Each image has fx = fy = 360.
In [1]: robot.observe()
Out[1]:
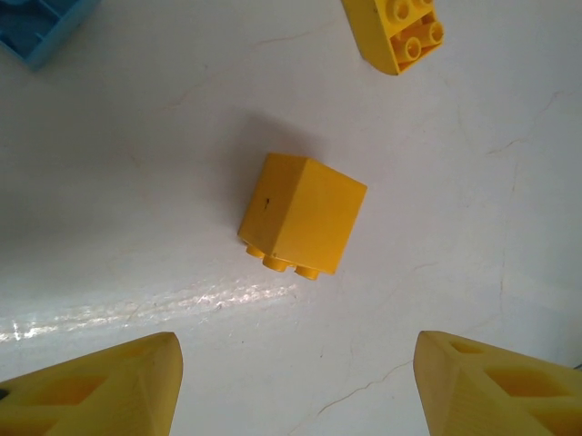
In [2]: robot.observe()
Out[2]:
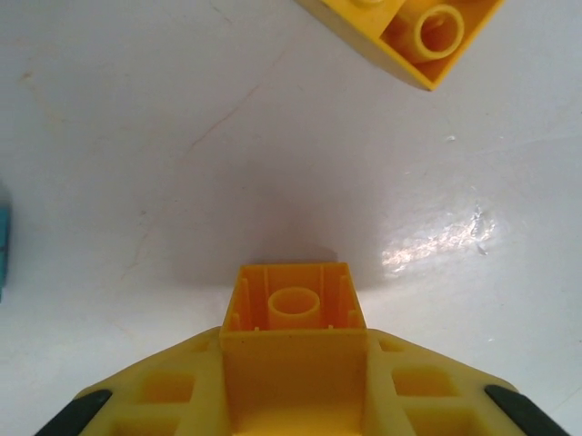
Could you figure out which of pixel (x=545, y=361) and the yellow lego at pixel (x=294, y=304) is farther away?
pixel (x=545, y=361)

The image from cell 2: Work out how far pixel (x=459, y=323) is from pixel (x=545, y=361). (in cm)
about 3.5cm

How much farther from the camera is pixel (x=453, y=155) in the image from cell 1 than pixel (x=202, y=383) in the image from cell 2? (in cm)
14.6cm

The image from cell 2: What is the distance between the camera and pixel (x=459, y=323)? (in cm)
about 11.5cm

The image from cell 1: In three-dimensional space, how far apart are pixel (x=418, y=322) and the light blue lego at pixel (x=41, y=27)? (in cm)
about 23.2cm

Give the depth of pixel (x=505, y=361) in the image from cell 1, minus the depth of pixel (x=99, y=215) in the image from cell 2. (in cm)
-3.2cm

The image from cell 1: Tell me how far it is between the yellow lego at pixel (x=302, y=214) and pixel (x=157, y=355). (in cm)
about 6.8cm

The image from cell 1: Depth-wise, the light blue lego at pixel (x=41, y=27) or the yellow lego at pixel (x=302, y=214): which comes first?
the light blue lego

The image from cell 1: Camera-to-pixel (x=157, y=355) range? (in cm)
about 8.0cm

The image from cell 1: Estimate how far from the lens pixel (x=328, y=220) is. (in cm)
about 13.6cm

